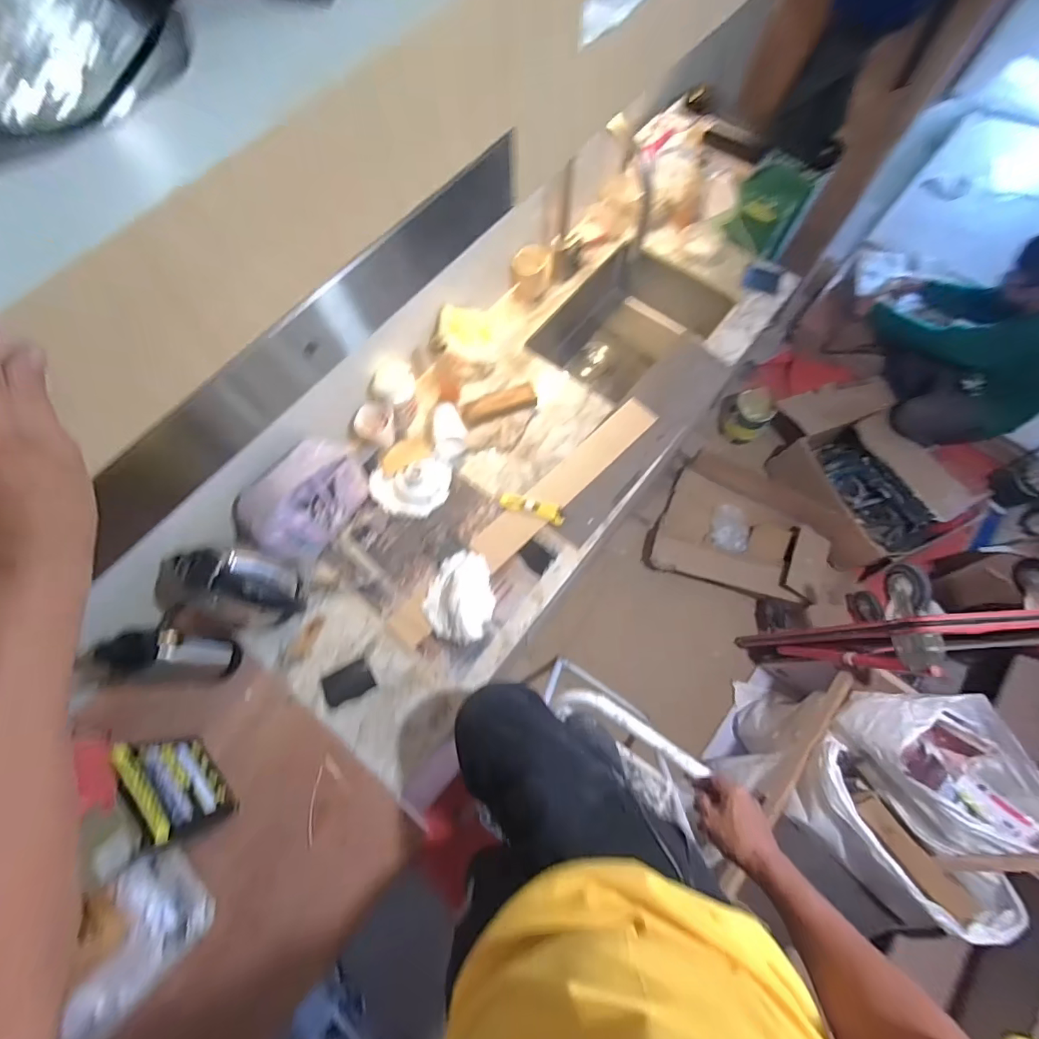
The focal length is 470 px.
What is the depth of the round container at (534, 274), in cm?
118.2
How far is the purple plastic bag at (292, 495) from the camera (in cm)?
93.6
